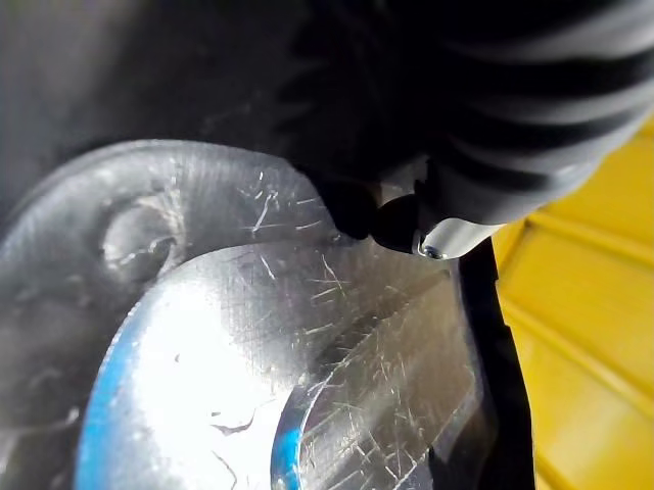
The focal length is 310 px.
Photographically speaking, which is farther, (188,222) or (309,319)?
(309,319)

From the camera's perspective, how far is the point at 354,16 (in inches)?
2.67

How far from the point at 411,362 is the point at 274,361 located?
0.063m

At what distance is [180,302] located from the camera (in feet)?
0.238

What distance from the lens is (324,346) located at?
96 mm

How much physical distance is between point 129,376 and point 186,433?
0.021 metres

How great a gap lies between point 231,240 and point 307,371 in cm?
4.4

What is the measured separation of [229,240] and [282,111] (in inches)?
1.39

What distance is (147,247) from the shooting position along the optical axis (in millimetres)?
68

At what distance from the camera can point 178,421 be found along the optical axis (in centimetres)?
7.5

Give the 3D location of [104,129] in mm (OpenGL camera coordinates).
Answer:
(-45, 25, -61)

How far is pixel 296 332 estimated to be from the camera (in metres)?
0.090

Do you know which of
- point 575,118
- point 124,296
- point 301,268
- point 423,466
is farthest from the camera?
point 423,466

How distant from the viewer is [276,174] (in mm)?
86

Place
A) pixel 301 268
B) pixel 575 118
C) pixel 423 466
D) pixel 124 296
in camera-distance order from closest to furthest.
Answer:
pixel 575 118 → pixel 124 296 → pixel 301 268 → pixel 423 466

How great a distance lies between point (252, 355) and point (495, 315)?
5.53 inches

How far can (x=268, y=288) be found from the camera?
0.086 meters

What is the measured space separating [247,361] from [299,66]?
7.4 cm

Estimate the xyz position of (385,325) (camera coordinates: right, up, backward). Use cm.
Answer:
(1.9, -2.6, -11.4)

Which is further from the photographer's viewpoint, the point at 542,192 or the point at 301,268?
the point at 301,268

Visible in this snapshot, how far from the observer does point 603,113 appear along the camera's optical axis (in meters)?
0.044

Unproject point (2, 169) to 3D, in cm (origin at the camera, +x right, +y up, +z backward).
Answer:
(-5.5, 1.4, -5.0)

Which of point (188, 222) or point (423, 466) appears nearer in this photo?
point (188, 222)
